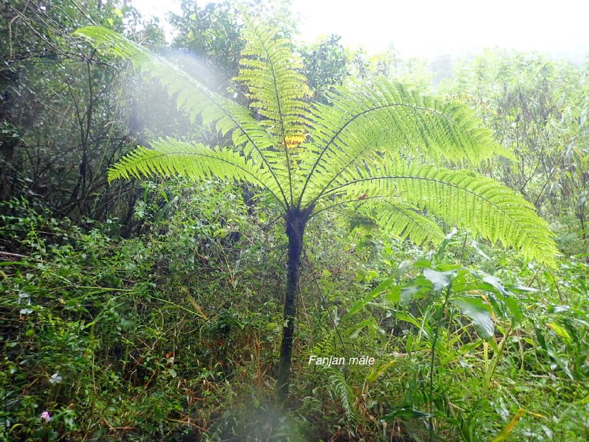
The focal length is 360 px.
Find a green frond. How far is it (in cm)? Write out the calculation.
Position in the image: (456, 202)
Opposite edges: (350, 174), (551, 234)
Size in the image = sqrt((551 - 350)**2 + (234 - 174)**2) = 210 px
True size ~ 159.4 cm
Depth = focal length * true size / size in the image = 360 * 159.4 / 210 = 273.3 cm
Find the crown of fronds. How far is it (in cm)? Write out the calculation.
Position in the image: (338, 148)
Opposite edges: (77, 31), (544, 222)
Size in the image = sqrt((544 - 77)**2 + (222 - 31)**2) = 505 px
True size ~ 409.6 cm
Depth = focal length * true size / size in the image = 360 * 409.6 / 505 = 292.0 cm
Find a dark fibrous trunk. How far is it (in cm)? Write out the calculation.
Position in the image: (291, 294)
Opposite edges: (282, 400), (298, 209)
Size in the image = sqrt((298 - 282)**2 + (400 - 209)**2) = 192 px
True size ~ 149.0 cm
Depth = focal length * true size / size in the image = 360 * 149.0 / 192 = 279.4 cm
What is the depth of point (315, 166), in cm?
291.5
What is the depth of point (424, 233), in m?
3.158
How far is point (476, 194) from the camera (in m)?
2.660
